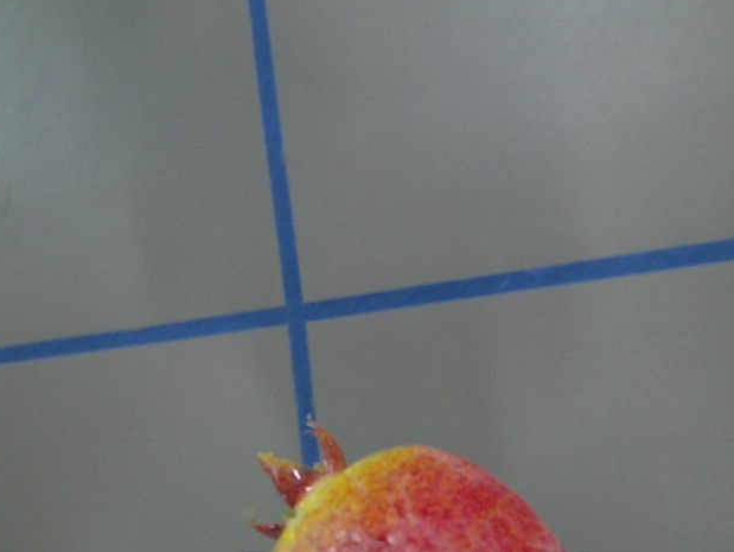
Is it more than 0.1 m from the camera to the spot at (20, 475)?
yes
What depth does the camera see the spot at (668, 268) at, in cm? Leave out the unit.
25.0
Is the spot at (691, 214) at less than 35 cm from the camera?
yes
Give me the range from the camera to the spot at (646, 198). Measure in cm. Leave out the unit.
25.4
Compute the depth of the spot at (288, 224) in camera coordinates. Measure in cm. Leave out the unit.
28.8
